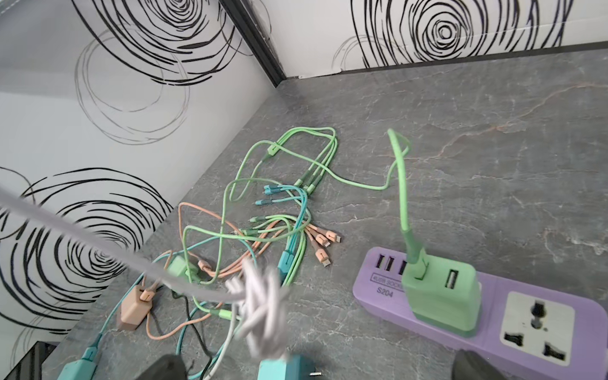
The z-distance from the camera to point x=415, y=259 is 6.3 inches.
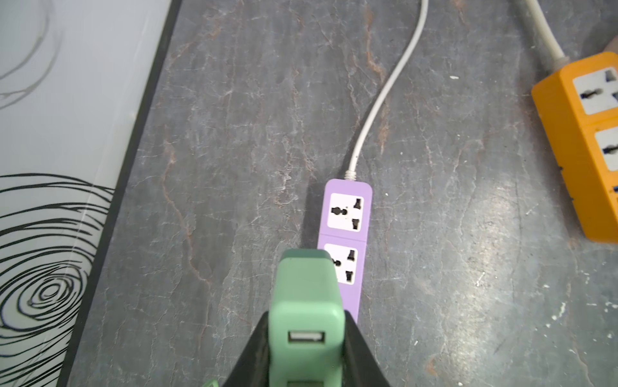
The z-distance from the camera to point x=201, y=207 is 11.2 inches.
